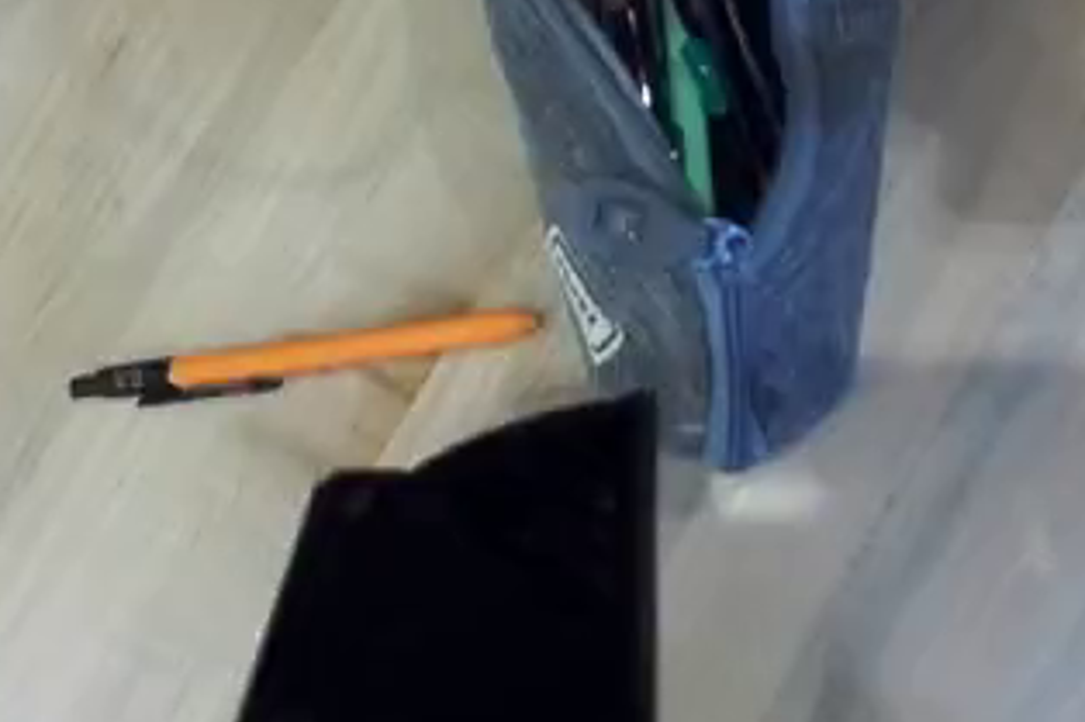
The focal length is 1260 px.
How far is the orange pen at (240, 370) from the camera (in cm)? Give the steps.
Real size: about 14.4 cm
Endpoints: (74, 396), (536, 325)
Size in the image = sqrt((536 - 74)^2 + (396 - 325)^2) = 467 px
Depth = focal length * real size / size in the image = 1260 * 14.4 / 467 = 38.9 cm
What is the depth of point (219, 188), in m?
0.399
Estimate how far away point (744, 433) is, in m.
0.335
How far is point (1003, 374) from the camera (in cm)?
37.5
